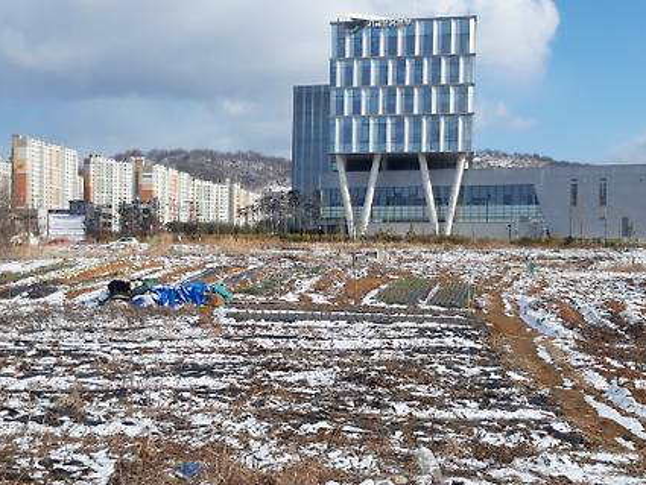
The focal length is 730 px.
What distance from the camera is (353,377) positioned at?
9.33 meters

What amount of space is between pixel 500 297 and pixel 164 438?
1594 cm

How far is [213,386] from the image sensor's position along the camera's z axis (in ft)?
28.1

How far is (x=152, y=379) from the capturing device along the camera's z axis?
888 centimetres

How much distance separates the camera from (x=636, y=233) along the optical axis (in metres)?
68.1

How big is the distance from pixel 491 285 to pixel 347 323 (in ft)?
35.7

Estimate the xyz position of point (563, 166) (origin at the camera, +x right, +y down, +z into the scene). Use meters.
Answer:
(22.64, -7.19, 70.71)

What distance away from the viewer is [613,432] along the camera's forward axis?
282 inches

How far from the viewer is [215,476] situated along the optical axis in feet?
16.9

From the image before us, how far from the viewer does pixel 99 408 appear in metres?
7.28

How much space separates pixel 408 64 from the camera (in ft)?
222

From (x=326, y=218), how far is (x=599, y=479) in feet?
234

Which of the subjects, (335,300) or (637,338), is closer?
(637,338)

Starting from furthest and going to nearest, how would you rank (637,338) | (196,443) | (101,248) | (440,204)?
1. (440,204)
2. (101,248)
3. (637,338)
4. (196,443)

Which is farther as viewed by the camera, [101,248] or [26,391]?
[101,248]

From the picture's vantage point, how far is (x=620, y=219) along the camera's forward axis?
68.8 m

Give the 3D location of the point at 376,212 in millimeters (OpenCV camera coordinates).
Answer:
(5349, -3078, 74492)

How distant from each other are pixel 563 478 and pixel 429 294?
615 inches

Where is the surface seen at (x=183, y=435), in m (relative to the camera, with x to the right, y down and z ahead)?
(-1.24, 1.71, 6.41)

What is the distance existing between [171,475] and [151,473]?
6.1 inches

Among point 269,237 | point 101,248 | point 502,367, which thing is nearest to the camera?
point 502,367

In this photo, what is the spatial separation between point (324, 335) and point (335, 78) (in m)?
58.4

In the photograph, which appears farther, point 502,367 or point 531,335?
point 531,335
